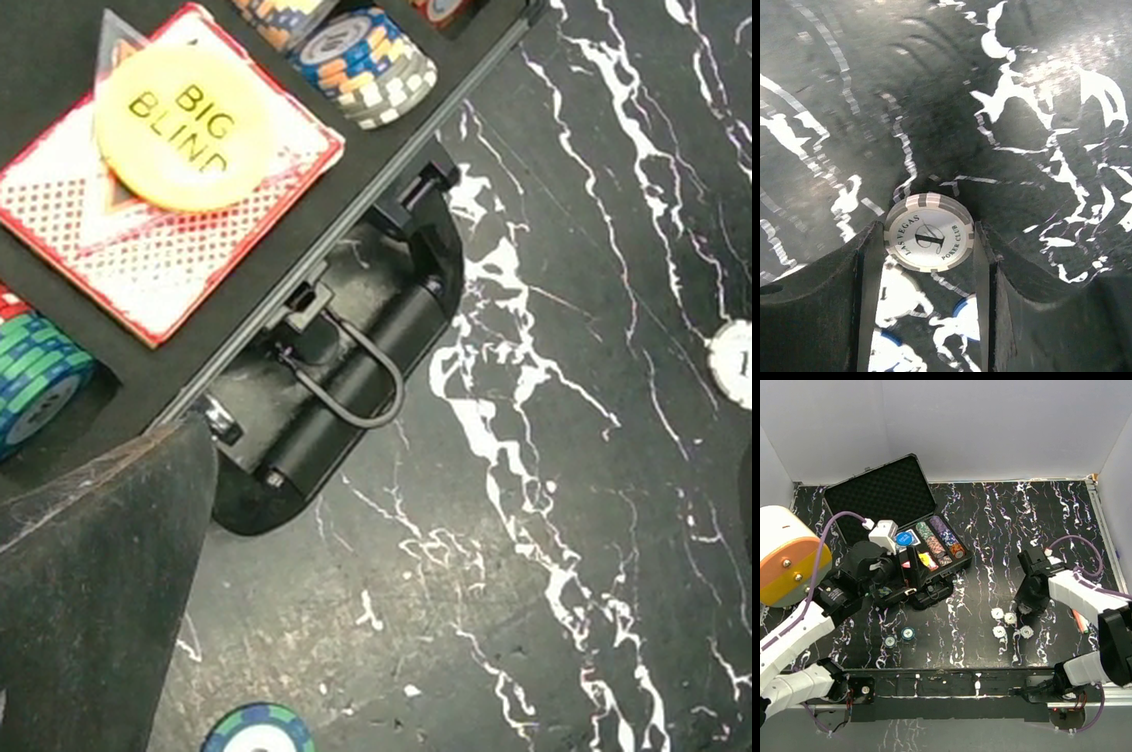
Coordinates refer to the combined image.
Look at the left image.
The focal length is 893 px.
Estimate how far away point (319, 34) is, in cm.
31.9
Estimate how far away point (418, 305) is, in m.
0.34
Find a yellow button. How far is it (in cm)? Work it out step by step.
Position in the image: (183, 130)
Opposite edges: (123, 60), (253, 191)
Size in pixels = sqrt((253 - 123)^2 + (191 - 60)^2) = 185 px
Physical size: about 5.1 cm
Depth = focal length * physical size / size in pixels = 893 * 5.1 / 185 = 24.6 cm
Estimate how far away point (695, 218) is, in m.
0.43
